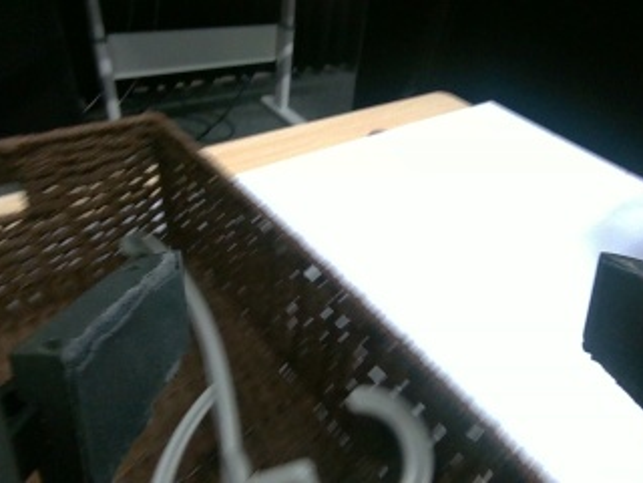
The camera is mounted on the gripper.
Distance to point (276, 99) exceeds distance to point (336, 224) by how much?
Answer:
Depth difference is 162.5 centimetres.
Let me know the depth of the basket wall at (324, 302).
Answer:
Maybe 23.4 centimetres.
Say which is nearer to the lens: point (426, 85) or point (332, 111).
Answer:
It's point (426, 85).
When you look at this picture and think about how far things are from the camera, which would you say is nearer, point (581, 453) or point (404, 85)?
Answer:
It looks like point (581, 453) is nearer.
